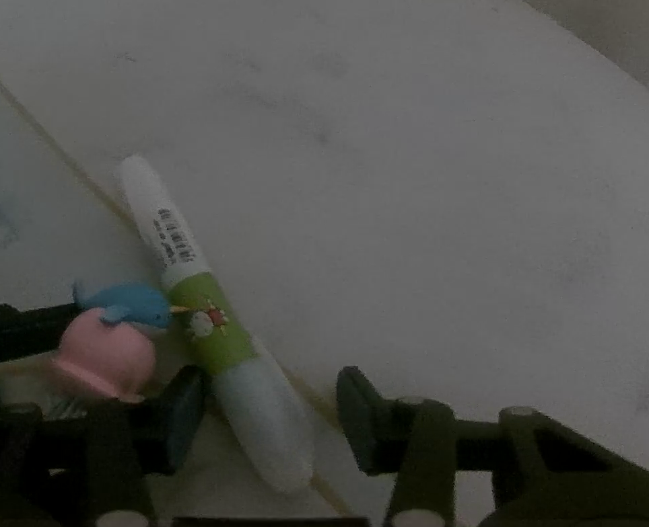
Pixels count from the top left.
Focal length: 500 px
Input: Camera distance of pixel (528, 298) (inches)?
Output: 7.6 in
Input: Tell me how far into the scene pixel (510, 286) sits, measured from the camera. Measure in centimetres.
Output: 19.4 cm
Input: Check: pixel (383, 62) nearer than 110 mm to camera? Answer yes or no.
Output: no
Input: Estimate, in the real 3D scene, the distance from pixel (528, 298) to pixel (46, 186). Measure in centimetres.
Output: 21.0 cm
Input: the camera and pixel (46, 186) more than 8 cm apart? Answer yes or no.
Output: yes
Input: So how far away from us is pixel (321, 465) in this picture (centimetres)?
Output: 15.5 cm
